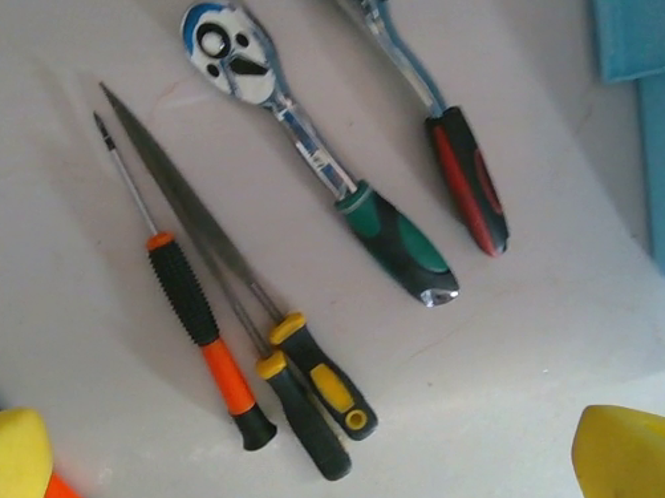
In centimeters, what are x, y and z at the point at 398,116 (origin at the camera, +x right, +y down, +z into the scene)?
(2.7, -5.5, 21.7)

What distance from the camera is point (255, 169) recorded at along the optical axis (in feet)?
0.67

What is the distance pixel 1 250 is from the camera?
18.6 centimetres

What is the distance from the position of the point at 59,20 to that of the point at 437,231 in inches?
6.66

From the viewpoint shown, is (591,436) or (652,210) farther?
(652,210)

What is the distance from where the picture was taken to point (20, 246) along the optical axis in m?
0.19

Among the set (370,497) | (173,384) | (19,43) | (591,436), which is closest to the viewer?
(591,436)

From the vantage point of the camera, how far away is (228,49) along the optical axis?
18.0 cm

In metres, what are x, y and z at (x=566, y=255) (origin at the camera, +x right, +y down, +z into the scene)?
(0.108, 0.003, 0.248)

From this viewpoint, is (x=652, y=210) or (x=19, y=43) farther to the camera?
(x=652, y=210)

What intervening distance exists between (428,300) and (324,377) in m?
0.05

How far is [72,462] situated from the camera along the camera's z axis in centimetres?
20.4

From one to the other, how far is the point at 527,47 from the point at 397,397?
0.16m

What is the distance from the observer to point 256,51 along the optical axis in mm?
180

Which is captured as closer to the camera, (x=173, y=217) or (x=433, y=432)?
(x=173, y=217)

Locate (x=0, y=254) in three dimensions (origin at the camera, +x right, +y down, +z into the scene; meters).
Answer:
(-0.123, 0.002, 0.186)

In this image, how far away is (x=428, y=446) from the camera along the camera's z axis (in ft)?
0.80

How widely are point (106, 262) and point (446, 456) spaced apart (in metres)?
0.17

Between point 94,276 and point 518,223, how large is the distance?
181 mm

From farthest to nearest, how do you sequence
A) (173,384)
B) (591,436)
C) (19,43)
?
(173,384) → (19,43) → (591,436)

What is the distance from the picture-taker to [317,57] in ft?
0.67

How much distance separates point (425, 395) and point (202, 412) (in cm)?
9.9

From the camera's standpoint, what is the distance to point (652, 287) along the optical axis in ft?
0.86
